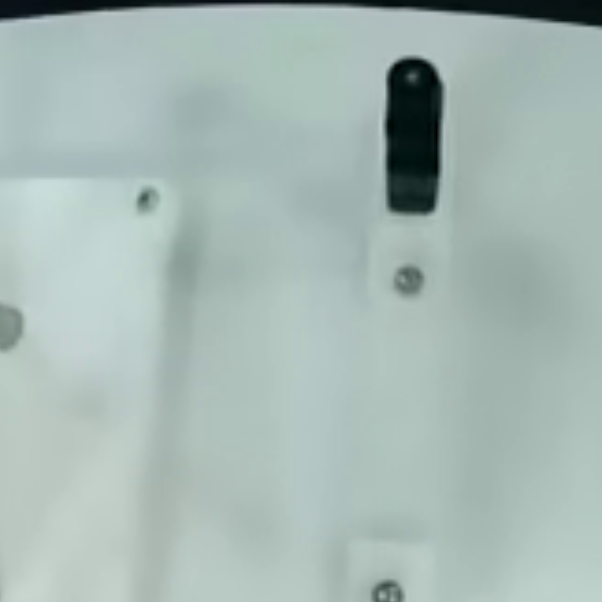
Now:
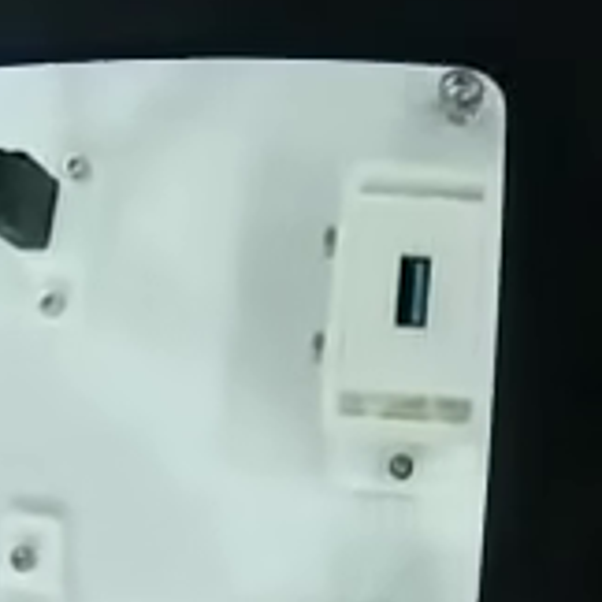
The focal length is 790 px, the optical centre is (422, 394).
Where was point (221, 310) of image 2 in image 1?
out of view
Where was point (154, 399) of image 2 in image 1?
[544, 392]
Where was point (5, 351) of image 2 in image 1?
[341, 335]
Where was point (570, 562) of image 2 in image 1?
out of view
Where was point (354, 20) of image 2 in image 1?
out of view
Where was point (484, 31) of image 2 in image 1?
out of view
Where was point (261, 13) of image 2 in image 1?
out of view
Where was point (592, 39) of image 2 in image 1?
out of view
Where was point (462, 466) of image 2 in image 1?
out of view
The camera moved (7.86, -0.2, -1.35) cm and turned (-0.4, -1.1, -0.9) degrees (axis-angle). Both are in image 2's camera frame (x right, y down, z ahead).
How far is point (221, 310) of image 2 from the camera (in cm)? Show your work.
Match in image 1: out of view, so can't triangulate
Depth ≈ 15.5 cm
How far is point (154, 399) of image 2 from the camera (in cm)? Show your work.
Match in image 1: (544, 392)
Lens distortion: too large to triangulate
Depth ≈ 15.3 cm
